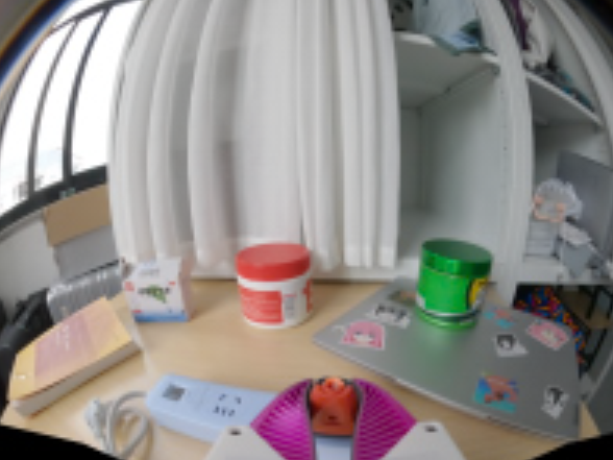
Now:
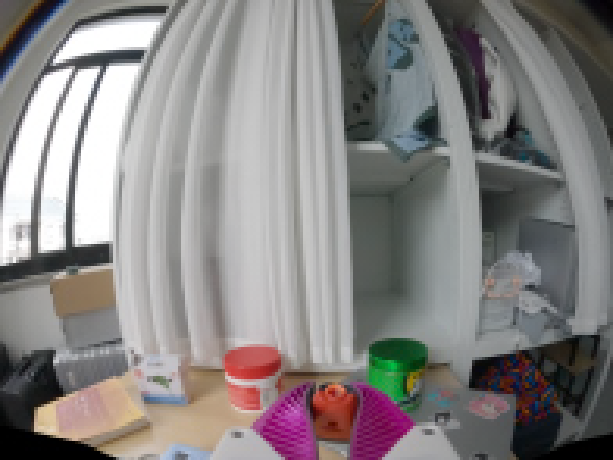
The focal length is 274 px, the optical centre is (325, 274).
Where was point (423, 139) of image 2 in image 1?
[472, 42]
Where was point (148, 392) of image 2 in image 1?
[141, 310]
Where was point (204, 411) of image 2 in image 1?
[209, 329]
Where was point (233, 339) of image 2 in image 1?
[247, 238]
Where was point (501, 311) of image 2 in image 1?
[545, 237]
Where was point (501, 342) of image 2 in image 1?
[545, 270]
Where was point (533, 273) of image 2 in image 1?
[575, 205]
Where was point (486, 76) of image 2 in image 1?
[523, 17]
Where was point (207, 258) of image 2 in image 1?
[221, 141]
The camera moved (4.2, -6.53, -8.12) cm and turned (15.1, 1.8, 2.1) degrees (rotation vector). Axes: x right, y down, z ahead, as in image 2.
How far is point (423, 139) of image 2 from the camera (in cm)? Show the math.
In image 1: (472, 42)
Lens distortion: too large to triangulate
Depth by eye ≈ 47.1 cm
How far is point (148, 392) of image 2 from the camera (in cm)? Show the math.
In image 1: (141, 310)
Lens distortion: too large to triangulate
Depth by eye ≈ 37.8 cm
